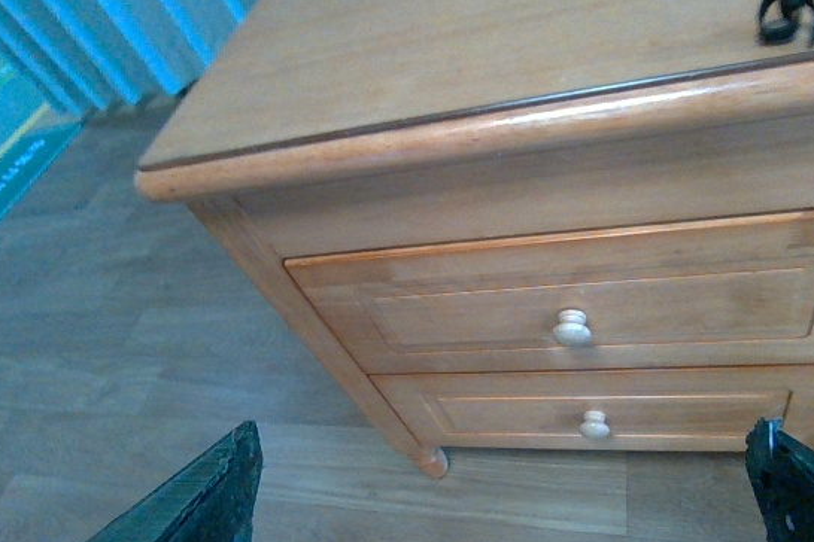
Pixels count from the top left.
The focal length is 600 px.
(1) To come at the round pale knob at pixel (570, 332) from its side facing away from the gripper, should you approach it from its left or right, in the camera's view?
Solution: Right.
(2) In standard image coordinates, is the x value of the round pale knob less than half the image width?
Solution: No.
